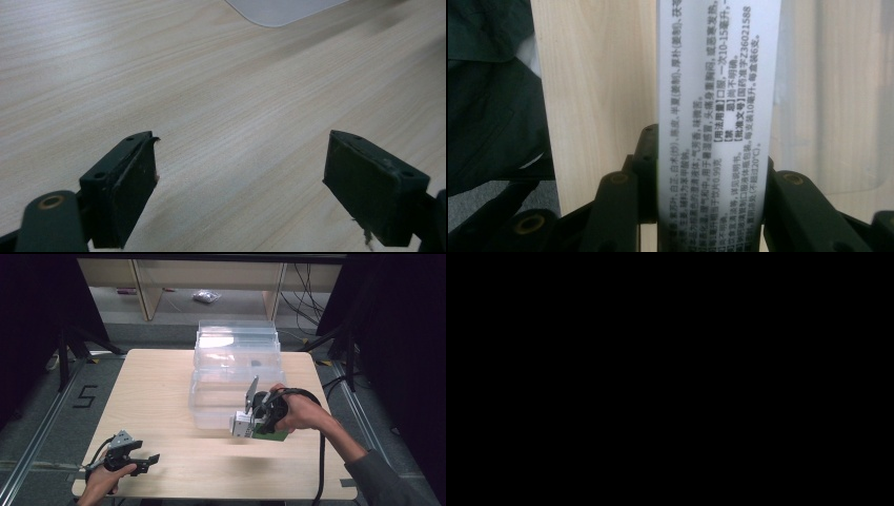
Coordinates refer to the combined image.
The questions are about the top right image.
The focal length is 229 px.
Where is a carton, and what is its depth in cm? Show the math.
Pixel: (719, 95)
Opposite edges: (660, 126), (770, 126)
Size in pixels = 770 - 660 = 110 px
Real size: about 3.2 cm
Distance = focal length * real size / size in pixels = 229 * 3.2 / 110 = 6.7 cm
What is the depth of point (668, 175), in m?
0.067
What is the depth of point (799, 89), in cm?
25.7
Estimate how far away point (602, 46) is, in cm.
23.8
